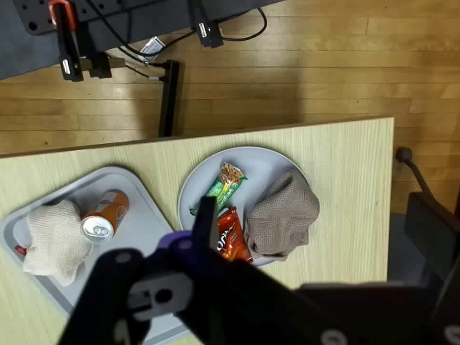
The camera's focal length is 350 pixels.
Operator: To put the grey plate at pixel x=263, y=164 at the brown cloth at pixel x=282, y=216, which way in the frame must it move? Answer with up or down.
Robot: down
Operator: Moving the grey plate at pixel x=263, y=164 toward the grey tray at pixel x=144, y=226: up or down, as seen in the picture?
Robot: down
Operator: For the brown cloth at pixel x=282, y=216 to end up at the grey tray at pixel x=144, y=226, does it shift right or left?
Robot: left
